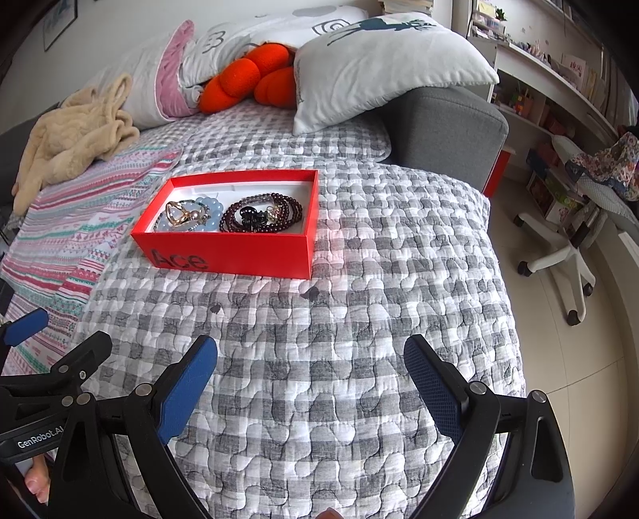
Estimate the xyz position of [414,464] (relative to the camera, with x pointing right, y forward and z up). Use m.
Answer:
(0.073, 0.123, -0.139)

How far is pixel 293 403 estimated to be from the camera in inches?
6.27

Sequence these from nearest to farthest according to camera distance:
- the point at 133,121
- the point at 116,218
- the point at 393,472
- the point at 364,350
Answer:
the point at 393,472
the point at 364,350
the point at 116,218
the point at 133,121

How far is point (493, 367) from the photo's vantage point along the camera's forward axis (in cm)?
16.4

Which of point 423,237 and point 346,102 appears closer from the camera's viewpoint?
point 423,237

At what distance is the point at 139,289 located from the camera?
0.222 meters

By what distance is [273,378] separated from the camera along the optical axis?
0.172m

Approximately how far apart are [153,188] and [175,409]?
1.504 ft

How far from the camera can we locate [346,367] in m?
0.175

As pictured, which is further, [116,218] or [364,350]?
[116,218]

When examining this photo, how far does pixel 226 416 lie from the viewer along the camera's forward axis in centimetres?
15.2

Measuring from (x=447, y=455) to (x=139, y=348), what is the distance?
0.277m

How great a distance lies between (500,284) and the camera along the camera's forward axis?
0.723ft

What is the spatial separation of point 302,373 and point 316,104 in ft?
1.429

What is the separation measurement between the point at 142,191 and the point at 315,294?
1.491 ft

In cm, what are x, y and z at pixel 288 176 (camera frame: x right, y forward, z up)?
(-2.4, 24.0, 9.7)

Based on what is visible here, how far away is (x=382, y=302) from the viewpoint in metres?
0.208

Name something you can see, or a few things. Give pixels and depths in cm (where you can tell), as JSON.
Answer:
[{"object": "gold ring", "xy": [178, 214]}, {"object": "red box", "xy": [240, 250], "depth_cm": 20.0}]
